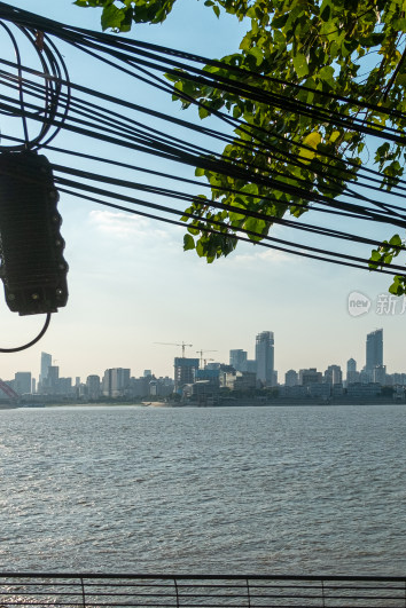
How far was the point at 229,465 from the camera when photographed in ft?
235

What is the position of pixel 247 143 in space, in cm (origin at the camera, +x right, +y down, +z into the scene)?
(29, -105, 510)

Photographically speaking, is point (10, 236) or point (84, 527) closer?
point (10, 236)

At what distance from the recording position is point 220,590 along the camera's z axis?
26.1 m

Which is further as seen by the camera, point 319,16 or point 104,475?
point 104,475

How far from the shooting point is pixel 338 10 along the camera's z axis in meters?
6.97

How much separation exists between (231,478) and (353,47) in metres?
56.5

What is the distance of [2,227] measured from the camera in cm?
448

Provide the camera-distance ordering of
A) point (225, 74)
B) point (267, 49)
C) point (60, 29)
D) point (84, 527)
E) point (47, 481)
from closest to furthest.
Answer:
point (60, 29), point (225, 74), point (267, 49), point (84, 527), point (47, 481)

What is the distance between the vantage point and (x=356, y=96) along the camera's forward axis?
26.8ft

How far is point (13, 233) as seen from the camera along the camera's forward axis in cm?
447

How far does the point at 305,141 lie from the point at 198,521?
122 ft

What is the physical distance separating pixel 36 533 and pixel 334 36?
3803 cm

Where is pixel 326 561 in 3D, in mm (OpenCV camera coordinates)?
(4958, 10375, 31186)

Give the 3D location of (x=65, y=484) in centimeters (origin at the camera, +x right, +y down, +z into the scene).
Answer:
(-1084, 1435, 6197)

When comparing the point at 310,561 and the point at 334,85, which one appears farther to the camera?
the point at 310,561

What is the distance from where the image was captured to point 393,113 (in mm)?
5249

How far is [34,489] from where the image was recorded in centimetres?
6018

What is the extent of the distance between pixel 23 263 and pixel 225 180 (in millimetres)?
2748

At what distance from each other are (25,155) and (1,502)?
52805 millimetres

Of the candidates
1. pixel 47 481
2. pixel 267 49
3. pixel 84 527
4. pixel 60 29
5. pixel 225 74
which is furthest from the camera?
pixel 47 481

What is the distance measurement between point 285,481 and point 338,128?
53.5 m

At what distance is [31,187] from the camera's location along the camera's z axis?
4.44 meters
